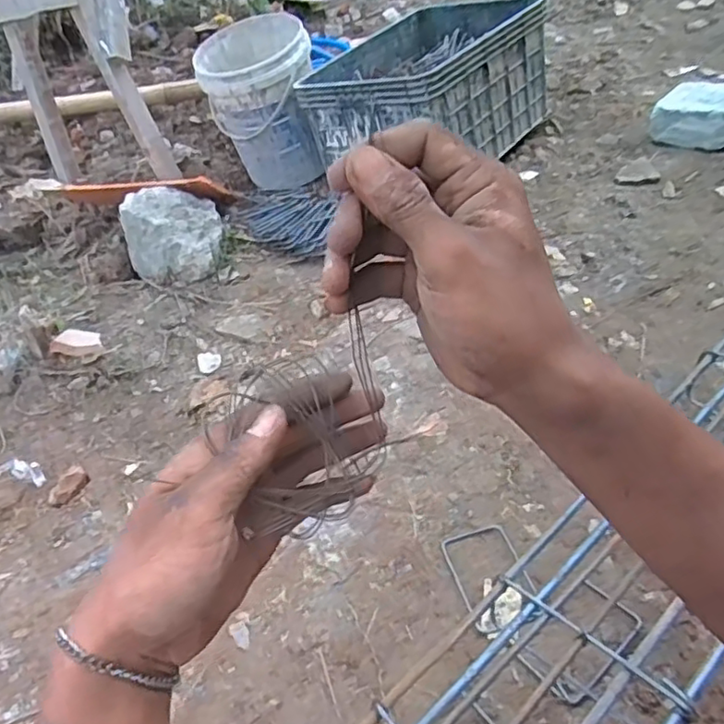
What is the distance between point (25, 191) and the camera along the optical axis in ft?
6.141

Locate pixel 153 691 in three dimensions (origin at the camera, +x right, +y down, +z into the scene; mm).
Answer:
(-83, 131, 252)

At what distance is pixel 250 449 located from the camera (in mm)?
258

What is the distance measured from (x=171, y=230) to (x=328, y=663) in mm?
1019

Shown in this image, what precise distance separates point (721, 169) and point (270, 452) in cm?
163.6

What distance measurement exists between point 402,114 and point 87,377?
2.929 feet

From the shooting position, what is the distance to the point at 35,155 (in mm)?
2282

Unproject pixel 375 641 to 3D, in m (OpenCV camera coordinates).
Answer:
(0.017, 0.364, 0.825)

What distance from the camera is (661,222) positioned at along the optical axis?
141.4cm

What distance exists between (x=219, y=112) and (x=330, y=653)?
1.453 metres

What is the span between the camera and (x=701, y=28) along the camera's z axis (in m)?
2.248

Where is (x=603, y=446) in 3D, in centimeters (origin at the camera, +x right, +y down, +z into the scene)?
(10.0, 3.5, 26.3)

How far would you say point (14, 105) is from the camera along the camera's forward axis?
85.76 inches

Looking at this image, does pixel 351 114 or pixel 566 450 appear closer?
pixel 566 450

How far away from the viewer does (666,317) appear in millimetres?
1194

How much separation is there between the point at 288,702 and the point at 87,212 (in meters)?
1.540

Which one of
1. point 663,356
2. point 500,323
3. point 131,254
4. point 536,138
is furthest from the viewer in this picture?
point 536,138

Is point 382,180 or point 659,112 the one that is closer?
point 382,180

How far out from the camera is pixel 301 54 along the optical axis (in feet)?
5.473

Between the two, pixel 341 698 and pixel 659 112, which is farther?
pixel 659 112

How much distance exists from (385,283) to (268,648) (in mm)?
697

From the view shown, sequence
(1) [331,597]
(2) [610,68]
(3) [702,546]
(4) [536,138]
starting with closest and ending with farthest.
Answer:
(3) [702,546], (1) [331,597], (4) [536,138], (2) [610,68]

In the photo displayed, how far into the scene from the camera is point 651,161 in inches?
61.61
